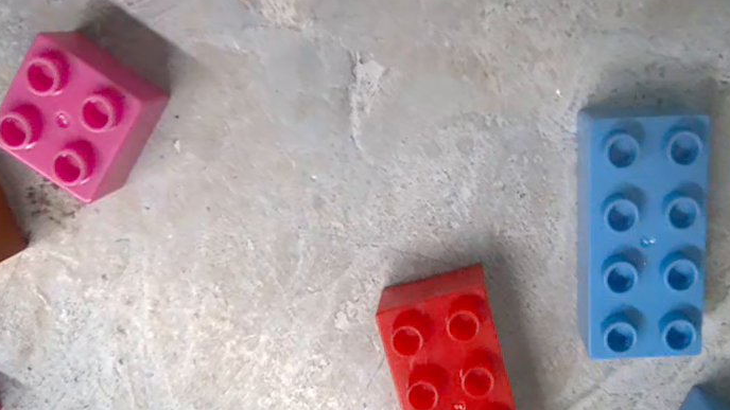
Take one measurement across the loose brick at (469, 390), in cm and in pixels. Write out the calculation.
True size ≈ 3.1 cm
Opposite edges: (401, 408), (509, 380)
Apparent size = √((509 - 401)² + (408 - 380)²) = 112 px
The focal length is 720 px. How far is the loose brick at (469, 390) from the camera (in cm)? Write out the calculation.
Distance from the camera = focal length · true size / apparent size = 720 · 3.1 / 112 = 19.9 cm
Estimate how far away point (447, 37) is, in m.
0.198
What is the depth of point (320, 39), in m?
0.198
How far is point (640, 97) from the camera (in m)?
0.201
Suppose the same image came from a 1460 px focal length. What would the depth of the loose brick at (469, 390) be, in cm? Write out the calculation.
Distance from the camera = focal length · true size / apparent size = 1460 · 3.1 / 112 = 40.4 cm
